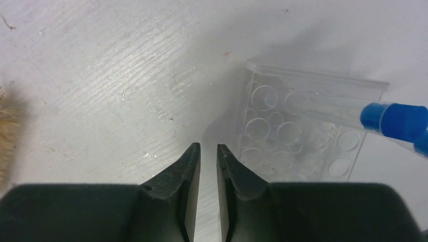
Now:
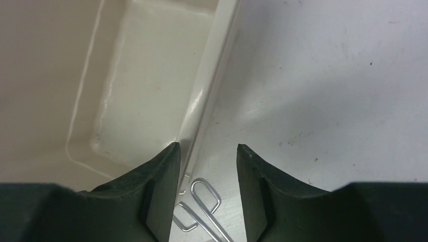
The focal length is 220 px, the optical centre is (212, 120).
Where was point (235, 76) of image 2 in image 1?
out of view
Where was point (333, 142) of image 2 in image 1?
out of view
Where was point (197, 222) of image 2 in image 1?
out of view
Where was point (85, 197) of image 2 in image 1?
on the gripper
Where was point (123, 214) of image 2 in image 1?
on the gripper
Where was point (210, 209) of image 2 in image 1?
out of view
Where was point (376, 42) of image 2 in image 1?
out of view
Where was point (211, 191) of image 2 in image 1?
out of view
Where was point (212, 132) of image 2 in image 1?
out of view
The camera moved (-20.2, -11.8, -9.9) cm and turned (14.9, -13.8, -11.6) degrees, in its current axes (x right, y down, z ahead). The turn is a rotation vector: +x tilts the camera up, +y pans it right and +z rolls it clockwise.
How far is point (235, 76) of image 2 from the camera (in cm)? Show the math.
Match in image 1: out of view, so can't triangulate
Depth: about 28.9 cm
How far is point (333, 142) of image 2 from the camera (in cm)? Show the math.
Match in image 1: out of view, so can't triangulate
Depth: about 26.4 cm
